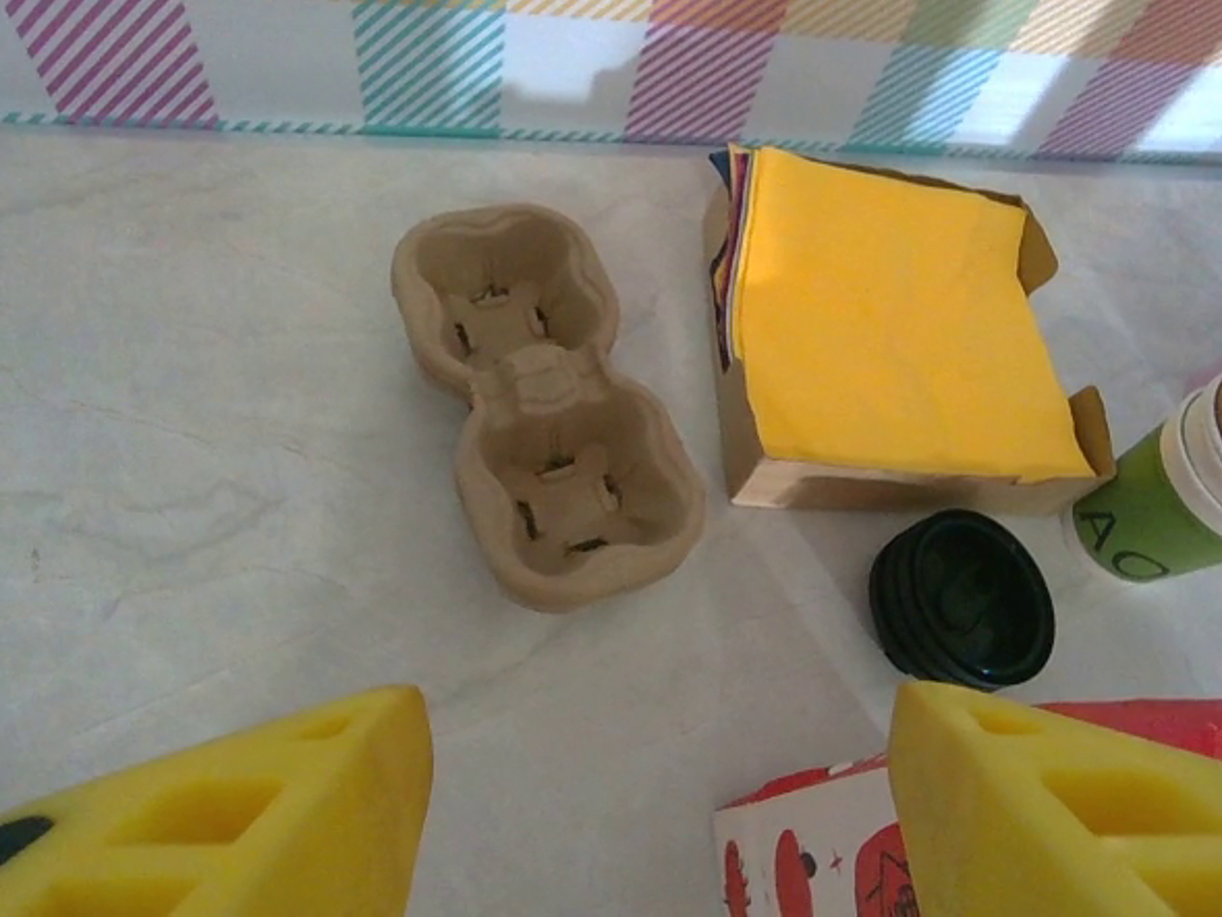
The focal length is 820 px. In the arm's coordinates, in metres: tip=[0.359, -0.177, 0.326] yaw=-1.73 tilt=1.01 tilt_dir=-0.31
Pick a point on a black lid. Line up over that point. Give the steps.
Black lid: pixel (959, 598)
Where the gripper would land: (488, 859)
Gap right in the image ≈ 0.226 m
Gap up in the image ≈ 0.119 m
Image right, in the arm's axes = (cos(yaw), sin(yaw)) = (cos(-1.73), sin(-1.73)) = (-0.159, -0.987)
Image up, in the arm's axes = (-sin(yaw), cos(yaw)) = (0.987, -0.159)
Move = gap right × image right + gap up × image up = 0.226 × (-0.159, -0.987) + 0.119 × (0.987, -0.159) = (0.082, -0.242) m
Goal = tip + move = (0.359, -0.177) + (0.082, -0.242) = (0.441, -0.419) m
Length of the move = √(0.082² + (-0.242)²) = 0.256 m
Lined up already (within 0.02 m)? 0.256 ≥ 0.02, so no
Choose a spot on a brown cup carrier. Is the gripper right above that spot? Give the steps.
Brown cup carrier: pixel (540, 399)
Where the gripper would land: (488, 859)
Gap right in the image ≈ 0.002 m
Gap up in the image ≈ 0.191 m
Image right, in the arm's axes = (cos(yaw), sin(yaw)) = (cos(-1.73), sin(-1.73)) = (-0.159, -0.987)
Image up, in the arm's axes = (-sin(yaw), cos(yaw)) = (0.987, -0.159)
Move = gap right × image right + gap up × image up = 0.002 × (-0.159, -0.987) + 0.191 × (0.987, -0.159) = (0.188, -0.032) m
Goal = tip + move = (0.359, -0.177) + (0.188, -0.032) = (0.547, -0.209) m
Length of the move = √(0.188² + (-0.032)²) = 0.191 m
Lined up (within 0.02 m)? 0.191 ≥ 0.02, so no
